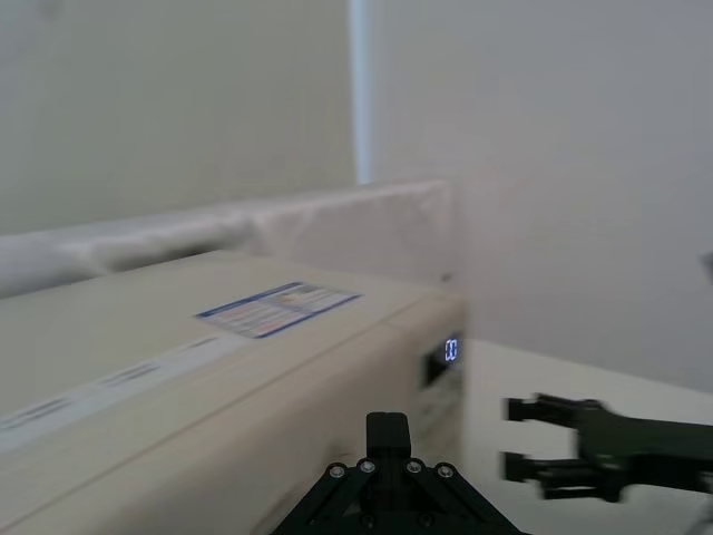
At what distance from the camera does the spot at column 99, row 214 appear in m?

0.499 metres

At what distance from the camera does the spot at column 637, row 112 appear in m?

0.702 metres

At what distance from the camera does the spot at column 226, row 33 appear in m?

0.615 metres

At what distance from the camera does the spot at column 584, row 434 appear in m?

0.311 metres

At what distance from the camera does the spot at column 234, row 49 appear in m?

0.629 metres

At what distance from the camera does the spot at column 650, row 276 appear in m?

0.748 metres

